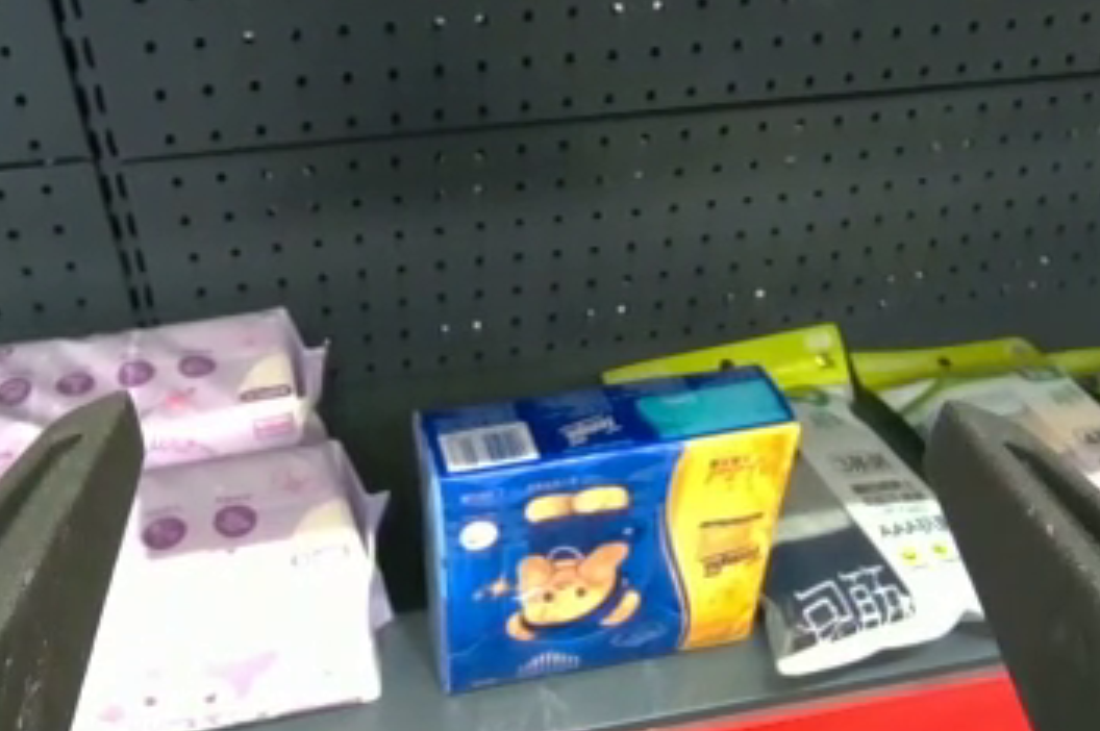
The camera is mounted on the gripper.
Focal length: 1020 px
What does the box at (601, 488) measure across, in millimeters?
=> The width across the box at (601, 488) works out to 161 millimeters.
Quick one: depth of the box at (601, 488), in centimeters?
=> Along the camera's viewing axis, the box at (601, 488) is 43.5 centimeters out.
